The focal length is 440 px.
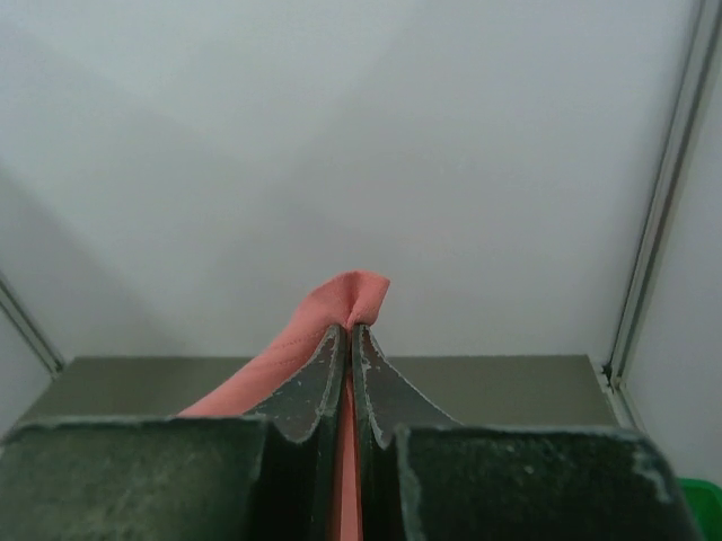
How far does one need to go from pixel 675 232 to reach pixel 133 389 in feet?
3.29

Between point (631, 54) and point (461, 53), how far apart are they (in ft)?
0.69

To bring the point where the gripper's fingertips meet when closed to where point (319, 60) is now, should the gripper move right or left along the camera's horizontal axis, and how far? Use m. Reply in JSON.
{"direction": "left", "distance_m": 0.052}

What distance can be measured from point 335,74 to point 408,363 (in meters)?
0.53

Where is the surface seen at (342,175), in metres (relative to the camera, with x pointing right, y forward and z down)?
(-0.029, 0.687, -0.154)

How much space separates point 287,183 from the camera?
707 millimetres

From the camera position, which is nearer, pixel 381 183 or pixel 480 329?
pixel 381 183

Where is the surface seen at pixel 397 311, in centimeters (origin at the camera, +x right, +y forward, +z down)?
(6.8, 82.2, 6.9)

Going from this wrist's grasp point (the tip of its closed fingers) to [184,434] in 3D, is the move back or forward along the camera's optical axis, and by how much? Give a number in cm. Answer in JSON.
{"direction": "back", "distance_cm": 11.6}

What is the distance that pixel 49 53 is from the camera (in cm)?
63.5

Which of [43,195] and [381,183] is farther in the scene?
[43,195]

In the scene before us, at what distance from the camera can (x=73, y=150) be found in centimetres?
72.2

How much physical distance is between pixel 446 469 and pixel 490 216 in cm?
69.9

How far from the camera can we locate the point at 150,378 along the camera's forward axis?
3.018ft

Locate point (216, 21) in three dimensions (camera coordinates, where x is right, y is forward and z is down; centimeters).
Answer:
(-19.3, 58.2, -33.6)

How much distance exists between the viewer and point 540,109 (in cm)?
59.6

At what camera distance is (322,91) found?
2.025 feet

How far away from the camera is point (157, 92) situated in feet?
2.13

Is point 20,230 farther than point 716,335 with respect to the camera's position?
Yes

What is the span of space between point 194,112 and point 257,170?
0.406 ft

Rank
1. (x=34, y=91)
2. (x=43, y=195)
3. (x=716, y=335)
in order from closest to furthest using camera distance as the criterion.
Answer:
1. (x=716, y=335)
2. (x=34, y=91)
3. (x=43, y=195)

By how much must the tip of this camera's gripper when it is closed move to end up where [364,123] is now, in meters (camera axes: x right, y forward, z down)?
(0.010, 0.486, -0.237)

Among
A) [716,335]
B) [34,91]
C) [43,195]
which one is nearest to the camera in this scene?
[716,335]

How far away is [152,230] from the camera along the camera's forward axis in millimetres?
794

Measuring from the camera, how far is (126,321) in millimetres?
935

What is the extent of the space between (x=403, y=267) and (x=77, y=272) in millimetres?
650

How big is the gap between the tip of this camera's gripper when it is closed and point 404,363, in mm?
734
